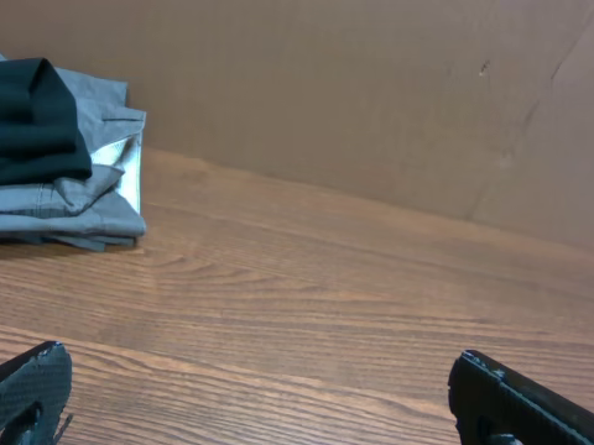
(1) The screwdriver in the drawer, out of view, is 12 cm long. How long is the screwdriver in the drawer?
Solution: The screwdriver is 12 cm long.
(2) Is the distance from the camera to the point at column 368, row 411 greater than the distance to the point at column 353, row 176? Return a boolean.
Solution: False
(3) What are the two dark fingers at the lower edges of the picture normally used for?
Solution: They are normally used for gripping and picking up objects.
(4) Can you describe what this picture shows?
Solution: A wooden surface in front of a plain brown wall, with some folded dark and grey fabric at the left and dark gripper fingers at the lower corners.
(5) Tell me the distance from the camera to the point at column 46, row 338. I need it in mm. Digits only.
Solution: 266
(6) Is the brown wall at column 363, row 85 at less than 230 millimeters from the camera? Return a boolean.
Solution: False
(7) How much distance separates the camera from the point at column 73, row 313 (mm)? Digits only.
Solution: 290
